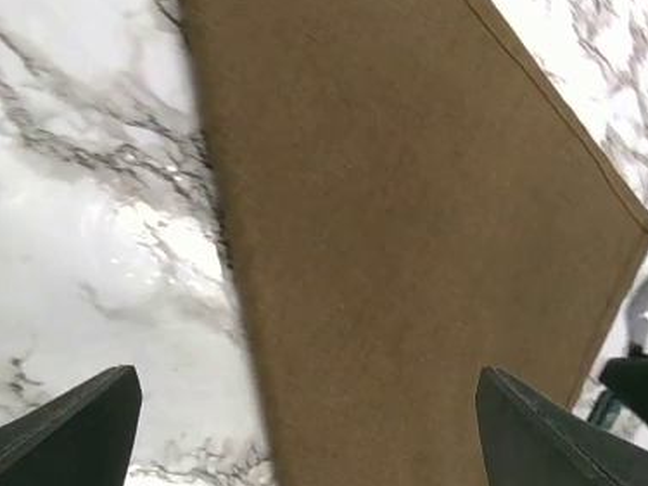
Operator: Give the 3D distance separating the spot at <291, 296> and the spot at <332, 94>. Give it in meters. Tell me briefly.
Robot: Around 0.097 meters, point to point.
Operator: If I drew a straight line from the spot at <260, 187> to the spot at <422, 409>, how long would it be? Give it in meters. Tell me briefly.
Robot: Roughly 0.163 meters.
Operator: What's the spatial distance between the spot at <37, 284> and the spot at <522, 289>? Give it in meters. Tell me briefly.
Robot: 0.278 meters or so.
Operator: Could you estimate how far the spot at <108, 306> is from the camera? Give it in meters. Tell me briefly.
Robot: 0.279 meters from the camera.
Operator: For this image, determine the depth of the spot at <37, 284>. Give it in meters. Tell me briefly.
Robot: 0.263 meters or so.
Operator: Estimate the distance from the camera to the spot at <522, 289>. Give it in meters. Tell me briefly.
Robot: 0.413 meters.
Operator: Is the spot at <260, 187> farther from the camera than the spot at <422, 409>, or is it the other way around? Answer in a sentence.
Robot: The more distant is the spot at <422, 409>.
